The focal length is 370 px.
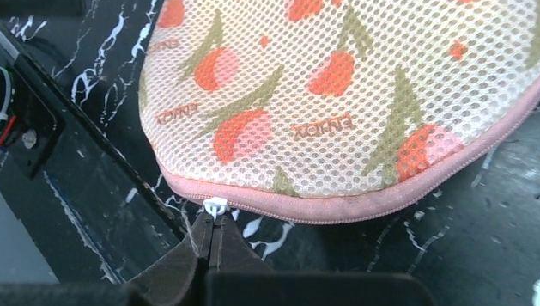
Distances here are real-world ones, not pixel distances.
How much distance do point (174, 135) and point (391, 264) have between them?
5.07 inches

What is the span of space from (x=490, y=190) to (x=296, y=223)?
99 millimetres

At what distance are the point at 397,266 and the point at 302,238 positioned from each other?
5.3 cm

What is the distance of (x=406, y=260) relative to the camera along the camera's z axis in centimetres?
19.4

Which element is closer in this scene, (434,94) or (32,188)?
(434,94)

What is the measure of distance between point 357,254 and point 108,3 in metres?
0.295

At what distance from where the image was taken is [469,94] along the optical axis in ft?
0.424

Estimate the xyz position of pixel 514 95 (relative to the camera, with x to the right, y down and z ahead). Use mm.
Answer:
(76, -17, 124)

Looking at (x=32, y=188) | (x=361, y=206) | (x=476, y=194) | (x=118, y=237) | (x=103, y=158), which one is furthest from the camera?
(x=32, y=188)

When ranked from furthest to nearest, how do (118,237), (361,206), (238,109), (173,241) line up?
(118,237)
(173,241)
(238,109)
(361,206)

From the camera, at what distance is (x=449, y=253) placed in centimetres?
18.6

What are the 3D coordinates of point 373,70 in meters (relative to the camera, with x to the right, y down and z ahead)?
(0.038, -0.030, 0.145)

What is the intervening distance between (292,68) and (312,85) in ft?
0.049

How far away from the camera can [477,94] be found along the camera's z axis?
0.128 meters

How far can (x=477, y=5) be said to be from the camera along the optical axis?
135mm

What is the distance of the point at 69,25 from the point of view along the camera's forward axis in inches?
13.71

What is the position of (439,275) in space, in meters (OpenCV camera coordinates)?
(0.083, 0.060, 0.187)

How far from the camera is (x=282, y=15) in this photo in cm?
17.3

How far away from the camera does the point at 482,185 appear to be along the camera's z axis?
0.186 meters

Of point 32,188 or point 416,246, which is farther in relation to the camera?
point 32,188

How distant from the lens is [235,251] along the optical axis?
9.8 centimetres

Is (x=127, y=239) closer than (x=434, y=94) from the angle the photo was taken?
No
